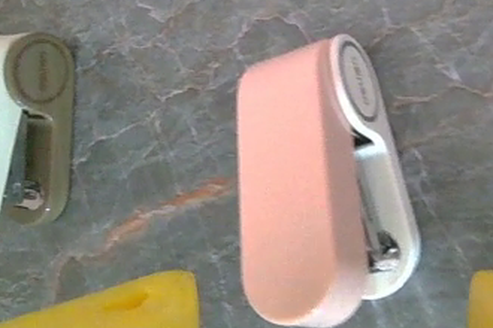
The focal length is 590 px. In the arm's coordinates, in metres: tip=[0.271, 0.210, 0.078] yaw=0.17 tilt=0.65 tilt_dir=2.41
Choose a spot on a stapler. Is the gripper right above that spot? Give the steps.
Stapler: at (314, 190)
Going straight down, the gripper lands at: (438, 226)
Gap right in the picture ≈ -0.015 m
Gap up in the picture ≈ 0.015 m
Picture right, in the arm's axes = (cos(yaw), sin(yaw)) = (cos(0.17), sin(0.17)) = (0.986, 0.169)
Picture up, in the arm's axes = (-sin(yaw), cos(yaw)) = (-0.169, 0.986)
Move = gap right · picture right + gap up · picture up = -0.015 · (0.986, 0.169) + 0.015 · (-0.169, 0.986) = (-0.017, 0.012) m
Goal = tip + move = (0.271, 0.210) + (-0.017, 0.012) = (0.254, 0.222) m
Length of the move = √((-0.017)² + 0.012²) = 0.021 m
Lined up (within 0.02 m)? 0.021 ≥ 0.02, so no
